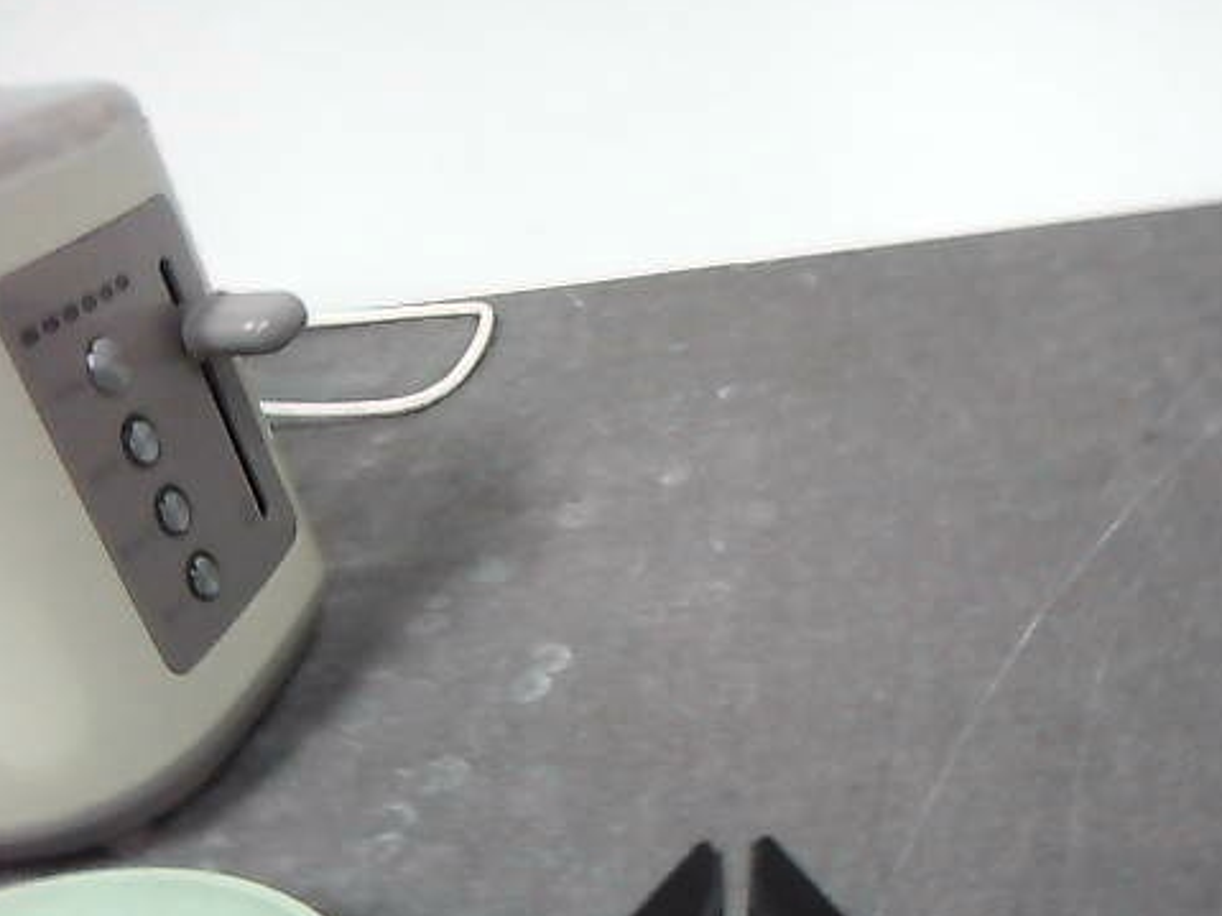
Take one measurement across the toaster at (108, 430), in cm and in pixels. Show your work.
Actual size ~ 20.3 cm
Endpoints: (108, 88), (108, 838)
Apparent size = 838 - 88 = 750 px
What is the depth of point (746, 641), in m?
0.372
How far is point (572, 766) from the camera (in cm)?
33.2
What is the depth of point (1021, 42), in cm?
63.5
